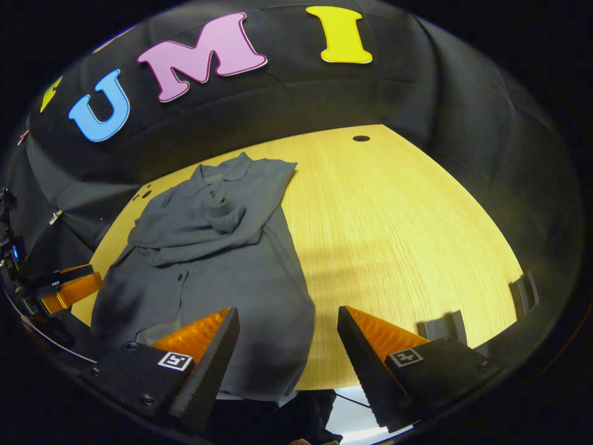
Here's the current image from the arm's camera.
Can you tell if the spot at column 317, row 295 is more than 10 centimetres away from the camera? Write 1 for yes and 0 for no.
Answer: 1
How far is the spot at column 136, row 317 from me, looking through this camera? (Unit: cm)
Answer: roughly 23.8 centimetres
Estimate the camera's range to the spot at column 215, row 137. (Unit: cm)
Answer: roughly 61.6 centimetres
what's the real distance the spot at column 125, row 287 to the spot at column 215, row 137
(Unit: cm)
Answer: roughly 61.5 centimetres
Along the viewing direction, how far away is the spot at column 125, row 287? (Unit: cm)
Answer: roughly 29.8 centimetres
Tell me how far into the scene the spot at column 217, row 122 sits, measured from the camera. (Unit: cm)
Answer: roughly 55.9 centimetres
